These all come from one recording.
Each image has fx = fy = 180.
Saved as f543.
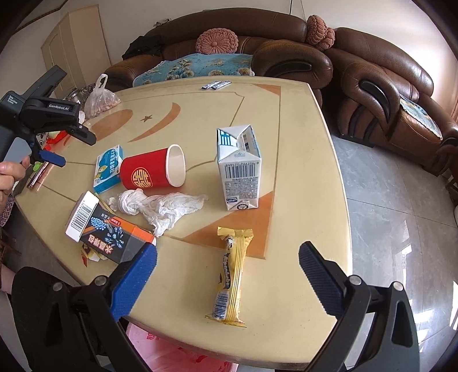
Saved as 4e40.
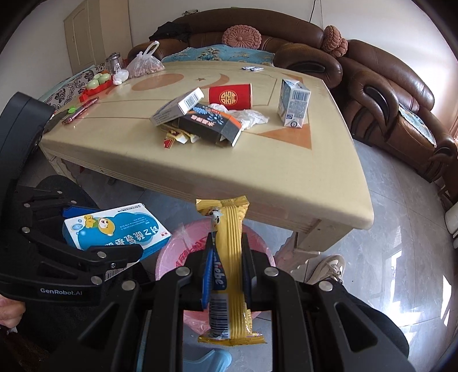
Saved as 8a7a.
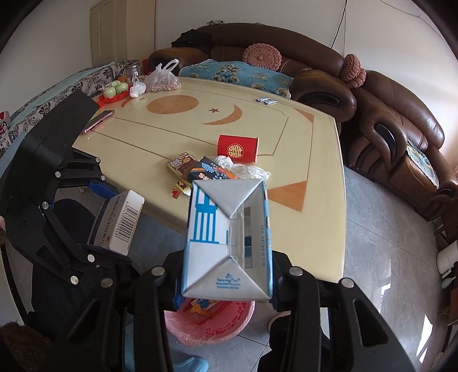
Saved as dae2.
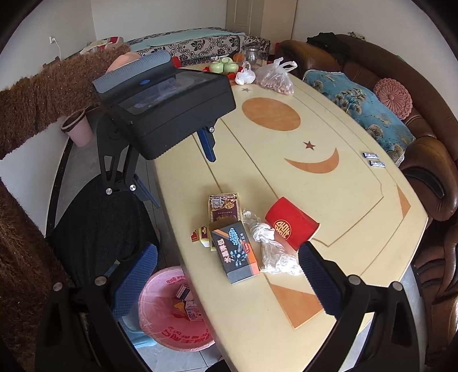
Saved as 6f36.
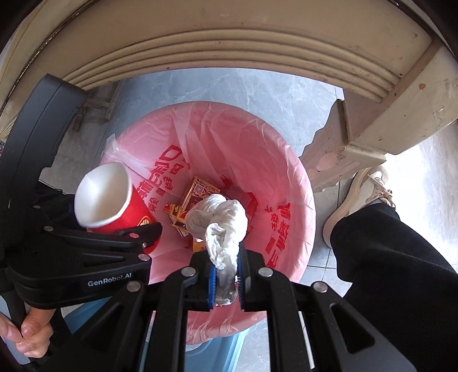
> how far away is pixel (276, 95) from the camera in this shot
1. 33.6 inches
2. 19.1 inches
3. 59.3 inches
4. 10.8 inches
2. 19.1 inches
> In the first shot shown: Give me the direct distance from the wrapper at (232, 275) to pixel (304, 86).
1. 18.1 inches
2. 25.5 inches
2. 25.5 inches
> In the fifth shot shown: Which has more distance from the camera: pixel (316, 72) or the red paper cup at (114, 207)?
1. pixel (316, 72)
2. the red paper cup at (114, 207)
2. the red paper cup at (114, 207)
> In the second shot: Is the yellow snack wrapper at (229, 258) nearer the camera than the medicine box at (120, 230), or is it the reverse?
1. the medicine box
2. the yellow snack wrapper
2. the yellow snack wrapper
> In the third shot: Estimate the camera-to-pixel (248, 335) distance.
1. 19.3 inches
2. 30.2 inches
1. 19.3 inches
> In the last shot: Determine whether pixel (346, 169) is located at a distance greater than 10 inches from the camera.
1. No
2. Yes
1. No
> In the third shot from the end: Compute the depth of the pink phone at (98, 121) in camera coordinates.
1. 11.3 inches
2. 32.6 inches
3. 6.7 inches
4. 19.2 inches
4. 19.2 inches
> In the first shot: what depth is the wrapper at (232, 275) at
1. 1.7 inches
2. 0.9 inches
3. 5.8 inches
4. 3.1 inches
3. 5.8 inches
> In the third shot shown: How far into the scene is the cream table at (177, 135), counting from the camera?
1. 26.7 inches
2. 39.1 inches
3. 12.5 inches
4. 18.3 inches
4. 18.3 inches
